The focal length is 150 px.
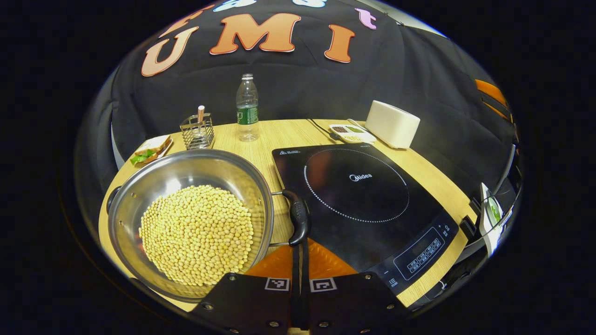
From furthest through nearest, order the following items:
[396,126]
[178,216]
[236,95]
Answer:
[396,126] → [236,95] → [178,216]

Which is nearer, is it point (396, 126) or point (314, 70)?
point (396, 126)

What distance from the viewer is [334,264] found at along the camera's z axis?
0.278 ft

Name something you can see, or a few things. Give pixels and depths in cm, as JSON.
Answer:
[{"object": "induction cooktop", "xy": [358, 195], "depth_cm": 20.9}, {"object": "steel pot", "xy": [191, 218], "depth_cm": 17.8}]

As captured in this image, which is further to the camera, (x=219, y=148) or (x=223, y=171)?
(x=219, y=148)

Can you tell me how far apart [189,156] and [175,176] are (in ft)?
0.183

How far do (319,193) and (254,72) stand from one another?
0.618 m

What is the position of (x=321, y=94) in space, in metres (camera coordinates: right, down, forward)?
(0.118, -0.427, 0.642)

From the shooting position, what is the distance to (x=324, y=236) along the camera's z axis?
0.502ft

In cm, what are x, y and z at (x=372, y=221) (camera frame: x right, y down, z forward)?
(10.0, 7.8, 17.1)

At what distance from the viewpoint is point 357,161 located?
28.5cm

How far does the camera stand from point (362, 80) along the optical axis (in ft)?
2.000

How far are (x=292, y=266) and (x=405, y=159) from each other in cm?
52.3

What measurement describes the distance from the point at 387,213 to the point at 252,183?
7.95 inches

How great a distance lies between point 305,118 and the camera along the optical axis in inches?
28.55

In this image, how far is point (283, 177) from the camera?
0.230 meters

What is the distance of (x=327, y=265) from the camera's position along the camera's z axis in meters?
0.084

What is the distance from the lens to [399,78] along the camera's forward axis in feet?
1.996
